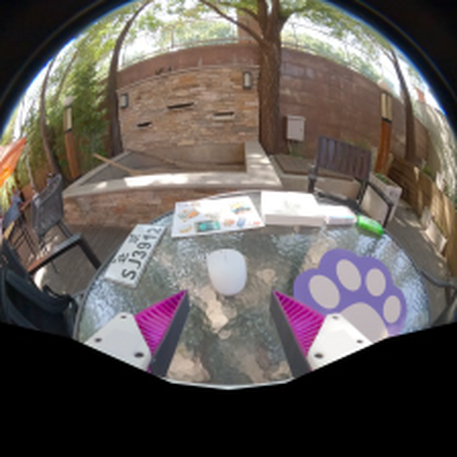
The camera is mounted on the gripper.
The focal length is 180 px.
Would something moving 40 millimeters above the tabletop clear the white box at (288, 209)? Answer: Yep
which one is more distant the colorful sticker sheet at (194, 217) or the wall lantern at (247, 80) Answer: The wall lantern
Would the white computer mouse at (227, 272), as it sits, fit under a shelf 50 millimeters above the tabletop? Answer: Yep
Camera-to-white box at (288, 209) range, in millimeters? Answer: 409 millimeters
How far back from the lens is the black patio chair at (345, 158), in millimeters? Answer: 1054 millimeters
